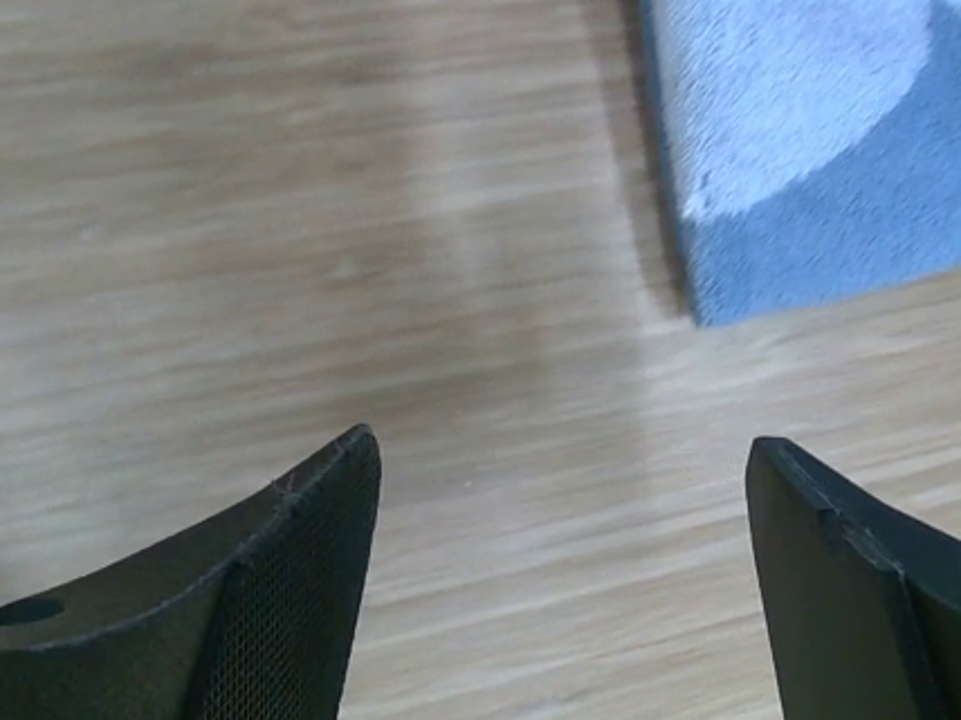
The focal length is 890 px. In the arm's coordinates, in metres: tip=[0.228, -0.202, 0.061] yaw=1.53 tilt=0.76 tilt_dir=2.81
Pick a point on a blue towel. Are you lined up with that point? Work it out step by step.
Blue towel: pixel (910, 5)
Where the gripper would land if it went straight down: (512, 393)
Offset right in the picture ≈ 0.082 m
Offset up in the picture ≈ 0.084 m
Picture right, in the arm's axes = (cos(yaw), sin(yaw)) = (cos(1.53), sin(1.53)) = (0.041, 0.999)
Picture up, in the arm's axes = (-sin(yaw), cos(yaw)) = (-0.999, 0.041)
Move = offset right · picture right + offset up · picture up = 0.082 · (0.041, 0.999) + 0.084 · (-0.999, 0.041) = (-0.081, 0.085) m
New position = tip + move = (0.228, -0.202) + (-0.081, 0.085) = (0.147, -0.117) m
Distance to move = √((-0.081)² + 0.085²) = 0.117 m
Lined up (within 0.02 m)? 0.117 ≥ 0.02, so no
